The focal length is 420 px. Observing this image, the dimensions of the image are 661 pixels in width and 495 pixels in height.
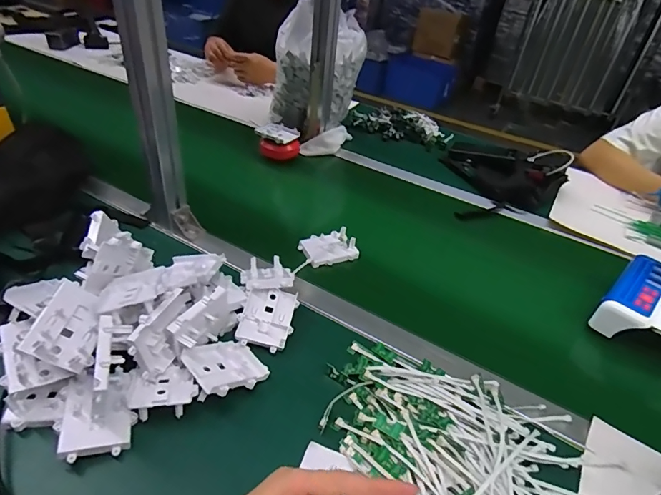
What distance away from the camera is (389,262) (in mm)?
1080

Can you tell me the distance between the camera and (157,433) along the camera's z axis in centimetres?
41.4

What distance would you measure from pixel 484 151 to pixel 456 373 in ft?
2.059

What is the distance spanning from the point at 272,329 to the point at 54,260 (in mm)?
322

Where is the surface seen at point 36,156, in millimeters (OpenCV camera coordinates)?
(-542, -168, 766)

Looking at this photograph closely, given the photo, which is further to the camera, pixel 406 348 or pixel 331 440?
pixel 406 348

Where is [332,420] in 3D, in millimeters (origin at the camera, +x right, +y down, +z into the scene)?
(2, 183, 440)

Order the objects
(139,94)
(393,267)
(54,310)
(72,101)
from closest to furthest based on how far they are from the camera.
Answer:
(54,310)
(139,94)
(72,101)
(393,267)

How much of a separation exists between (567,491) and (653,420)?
0.261 meters

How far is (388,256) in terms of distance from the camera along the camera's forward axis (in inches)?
41.92

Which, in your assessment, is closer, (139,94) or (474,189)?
(139,94)

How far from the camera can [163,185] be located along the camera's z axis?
2.015 ft

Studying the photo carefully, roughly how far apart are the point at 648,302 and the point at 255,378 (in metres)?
0.516

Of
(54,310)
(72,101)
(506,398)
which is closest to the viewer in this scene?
(54,310)

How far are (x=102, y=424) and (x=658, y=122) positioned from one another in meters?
1.212

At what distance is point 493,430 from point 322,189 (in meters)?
0.738

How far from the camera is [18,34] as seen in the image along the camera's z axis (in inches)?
53.19

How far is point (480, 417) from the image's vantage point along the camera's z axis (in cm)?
44.5

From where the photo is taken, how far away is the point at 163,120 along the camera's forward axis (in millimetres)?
567

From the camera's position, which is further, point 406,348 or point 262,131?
point 262,131

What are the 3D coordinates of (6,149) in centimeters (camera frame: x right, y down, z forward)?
(-56.5, -17.0, 72.6)

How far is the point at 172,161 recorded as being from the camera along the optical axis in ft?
2.005

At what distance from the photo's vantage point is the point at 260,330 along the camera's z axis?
1.684 ft
